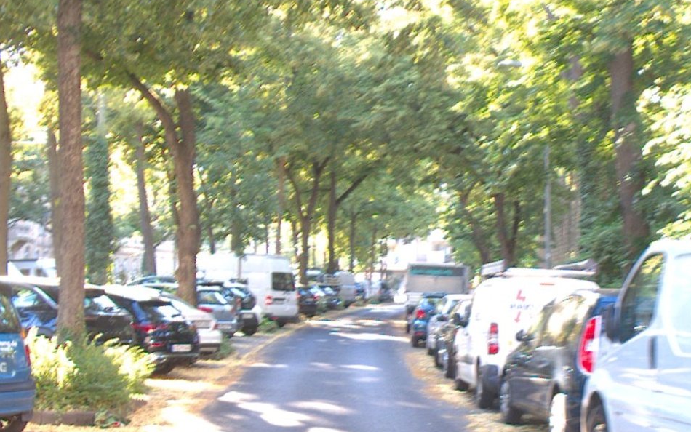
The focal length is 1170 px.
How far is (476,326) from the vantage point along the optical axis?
55.7 ft

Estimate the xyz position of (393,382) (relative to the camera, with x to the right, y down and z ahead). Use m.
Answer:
(0.85, 2.83, 20.89)

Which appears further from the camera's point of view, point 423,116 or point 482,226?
point 482,226

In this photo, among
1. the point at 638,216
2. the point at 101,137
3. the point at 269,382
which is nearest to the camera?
the point at 269,382

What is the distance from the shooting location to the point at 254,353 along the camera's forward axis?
30.1 m

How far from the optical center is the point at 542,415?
1372 centimetres

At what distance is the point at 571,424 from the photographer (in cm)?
1126

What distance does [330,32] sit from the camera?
16565 mm

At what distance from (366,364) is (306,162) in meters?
30.0

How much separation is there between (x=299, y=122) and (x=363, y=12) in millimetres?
32393

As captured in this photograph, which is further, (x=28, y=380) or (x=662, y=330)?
(x=28, y=380)

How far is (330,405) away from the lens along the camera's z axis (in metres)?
16.7

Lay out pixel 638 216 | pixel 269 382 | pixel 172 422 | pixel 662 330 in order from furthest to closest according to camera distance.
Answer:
pixel 638 216, pixel 269 382, pixel 172 422, pixel 662 330

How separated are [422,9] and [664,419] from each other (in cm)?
764

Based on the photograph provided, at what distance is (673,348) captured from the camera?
8062 millimetres

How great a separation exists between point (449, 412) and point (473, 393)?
3.24m

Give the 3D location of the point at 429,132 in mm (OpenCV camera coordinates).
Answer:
(3107, -2905, 43258)

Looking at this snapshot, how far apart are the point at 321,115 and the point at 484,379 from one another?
34118 millimetres

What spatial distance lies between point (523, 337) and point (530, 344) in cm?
17

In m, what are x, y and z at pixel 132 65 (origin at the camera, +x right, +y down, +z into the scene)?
(-3.74, -2.52, 21.29)

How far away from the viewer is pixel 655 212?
23.8 metres

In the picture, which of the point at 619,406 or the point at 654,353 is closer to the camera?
the point at 654,353

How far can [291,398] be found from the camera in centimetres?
1788
